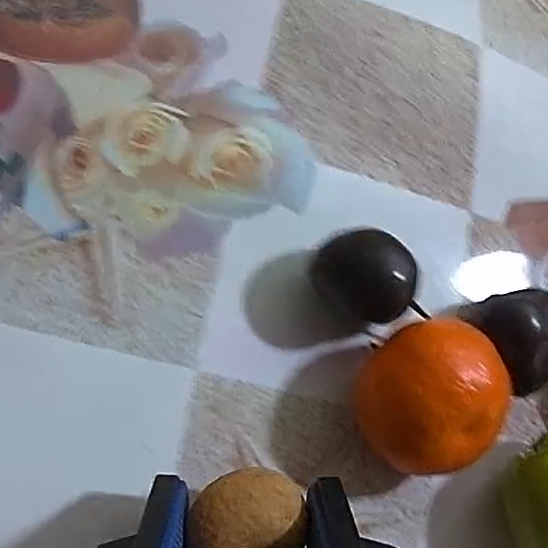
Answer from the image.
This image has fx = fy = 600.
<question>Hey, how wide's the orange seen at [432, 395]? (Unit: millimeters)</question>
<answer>~35 mm</answer>
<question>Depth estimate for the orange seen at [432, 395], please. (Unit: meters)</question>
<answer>~0.117 m</answer>
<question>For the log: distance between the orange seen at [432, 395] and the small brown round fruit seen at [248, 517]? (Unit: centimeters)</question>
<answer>~4.4 cm</answer>
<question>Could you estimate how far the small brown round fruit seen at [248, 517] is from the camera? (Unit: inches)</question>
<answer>~4.3 in</answer>
